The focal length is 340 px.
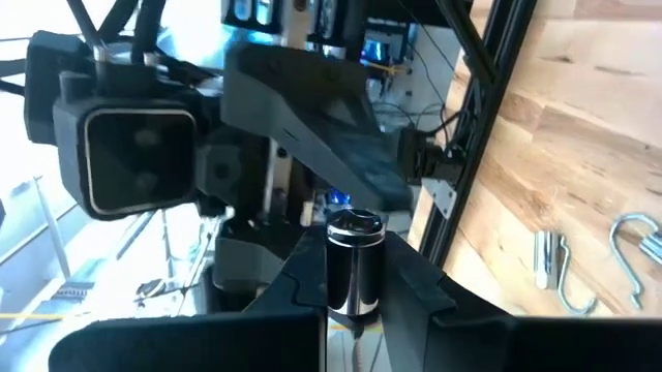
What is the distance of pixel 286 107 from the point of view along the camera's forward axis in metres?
0.112

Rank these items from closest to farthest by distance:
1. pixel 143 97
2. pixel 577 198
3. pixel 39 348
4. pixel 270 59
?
pixel 270 59 → pixel 143 97 → pixel 577 198 → pixel 39 348

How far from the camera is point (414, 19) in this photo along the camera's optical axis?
34.49 inches

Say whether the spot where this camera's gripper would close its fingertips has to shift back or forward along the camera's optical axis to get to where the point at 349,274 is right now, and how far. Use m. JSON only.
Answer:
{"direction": "back", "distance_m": 0.022}

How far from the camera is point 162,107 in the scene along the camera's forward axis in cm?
14.3

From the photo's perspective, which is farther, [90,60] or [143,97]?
[90,60]

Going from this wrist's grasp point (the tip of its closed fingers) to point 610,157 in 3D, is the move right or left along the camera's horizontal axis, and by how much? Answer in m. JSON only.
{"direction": "right", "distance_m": 0.235}

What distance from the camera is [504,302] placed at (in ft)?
1.391

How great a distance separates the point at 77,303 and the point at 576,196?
419.8cm

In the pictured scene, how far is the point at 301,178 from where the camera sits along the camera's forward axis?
165mm

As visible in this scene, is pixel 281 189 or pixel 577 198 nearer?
pixel 281 189

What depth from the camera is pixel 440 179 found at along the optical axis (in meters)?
0.531

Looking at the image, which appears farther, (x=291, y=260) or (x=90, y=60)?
(x=90, y=60)

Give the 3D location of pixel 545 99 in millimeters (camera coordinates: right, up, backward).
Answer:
(242, 102, -379)

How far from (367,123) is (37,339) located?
3970 millimetres

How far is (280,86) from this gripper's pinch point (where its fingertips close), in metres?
0.065

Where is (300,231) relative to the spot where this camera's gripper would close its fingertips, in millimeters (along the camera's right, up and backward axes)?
(-25, -1, -46)

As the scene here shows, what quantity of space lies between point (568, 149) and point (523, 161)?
0.221ft

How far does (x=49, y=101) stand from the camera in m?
0.162

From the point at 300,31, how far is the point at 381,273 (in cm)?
10.0

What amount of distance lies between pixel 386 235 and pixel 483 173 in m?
0.448

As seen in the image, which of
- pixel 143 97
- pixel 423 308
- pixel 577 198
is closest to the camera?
pixel 423 308

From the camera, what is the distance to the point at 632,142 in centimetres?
27.6

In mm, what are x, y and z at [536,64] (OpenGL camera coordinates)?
(243, 149, -397)

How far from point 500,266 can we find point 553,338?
0.454 meters

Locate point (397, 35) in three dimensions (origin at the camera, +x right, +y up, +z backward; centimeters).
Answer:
(62.2, 149.3, -324.0)

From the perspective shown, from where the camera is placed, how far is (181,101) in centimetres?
14.9
